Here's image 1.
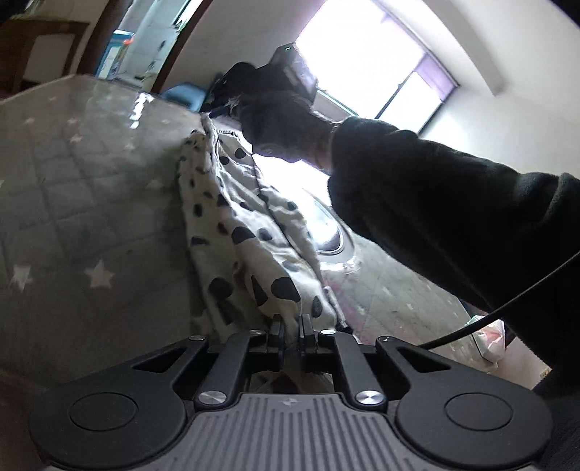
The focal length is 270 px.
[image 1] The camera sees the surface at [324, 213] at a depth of 21.3 inches.
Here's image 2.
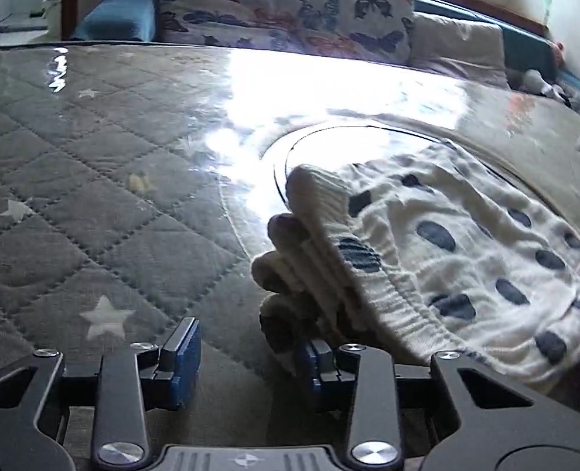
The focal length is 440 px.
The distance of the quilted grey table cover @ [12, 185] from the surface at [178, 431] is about 7.6 inches.
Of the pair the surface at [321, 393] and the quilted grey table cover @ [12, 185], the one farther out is the quilted grey table cover @ [12, 185].
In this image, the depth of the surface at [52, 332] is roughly 6.4 inches.
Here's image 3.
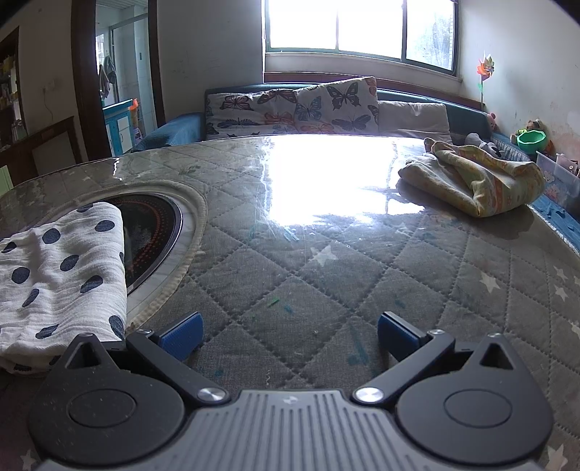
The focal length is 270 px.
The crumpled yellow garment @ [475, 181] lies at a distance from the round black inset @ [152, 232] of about 15.5 inches.
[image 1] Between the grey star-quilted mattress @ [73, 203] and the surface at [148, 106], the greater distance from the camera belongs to the surface at [148, 106].
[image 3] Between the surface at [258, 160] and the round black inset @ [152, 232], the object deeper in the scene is the surface at [258, 160].
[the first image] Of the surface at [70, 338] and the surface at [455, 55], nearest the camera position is the surface at [70, 338].
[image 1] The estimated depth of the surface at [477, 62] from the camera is 72.4 inches.
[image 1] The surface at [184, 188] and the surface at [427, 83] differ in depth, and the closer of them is the surface at [184, 188].
